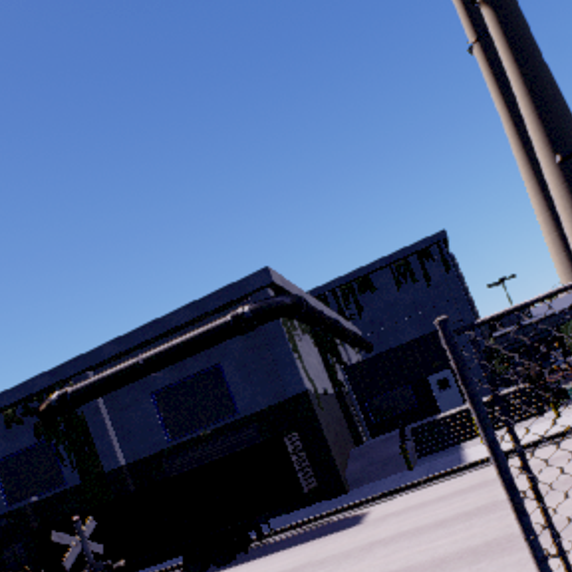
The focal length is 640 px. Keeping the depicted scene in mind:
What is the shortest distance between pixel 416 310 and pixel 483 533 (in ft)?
151

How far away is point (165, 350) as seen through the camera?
1133 inches

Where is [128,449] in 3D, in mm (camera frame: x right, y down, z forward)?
(-7847, 8213, 30275)

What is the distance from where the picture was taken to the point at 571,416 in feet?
82.0

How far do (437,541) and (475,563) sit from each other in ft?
8.89

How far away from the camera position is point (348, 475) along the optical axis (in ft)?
99.7

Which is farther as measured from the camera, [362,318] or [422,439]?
[362,318]

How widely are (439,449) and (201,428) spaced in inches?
471

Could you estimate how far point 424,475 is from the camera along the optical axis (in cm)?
2326

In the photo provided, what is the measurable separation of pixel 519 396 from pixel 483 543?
2265 centimetres

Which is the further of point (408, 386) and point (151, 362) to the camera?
point (408, 386)

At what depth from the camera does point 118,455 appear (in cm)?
2988

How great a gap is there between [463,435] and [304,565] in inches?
706

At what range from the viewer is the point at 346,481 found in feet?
91.1

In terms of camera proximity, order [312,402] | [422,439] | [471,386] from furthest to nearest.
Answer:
[422,439], [312,402], [471,386]

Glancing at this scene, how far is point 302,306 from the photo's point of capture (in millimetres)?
29494

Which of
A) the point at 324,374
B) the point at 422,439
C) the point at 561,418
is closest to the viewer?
the point at 561,418

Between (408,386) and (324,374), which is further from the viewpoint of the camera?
(408,386)

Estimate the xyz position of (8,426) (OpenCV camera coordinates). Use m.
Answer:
(-14.57, 7.44, 32.04)

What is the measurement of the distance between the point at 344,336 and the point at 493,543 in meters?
30.9

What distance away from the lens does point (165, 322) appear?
97.2 ft

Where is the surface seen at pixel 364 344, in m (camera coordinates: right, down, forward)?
(6.29, 5.09, 51.64)

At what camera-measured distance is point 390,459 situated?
30.2 metres
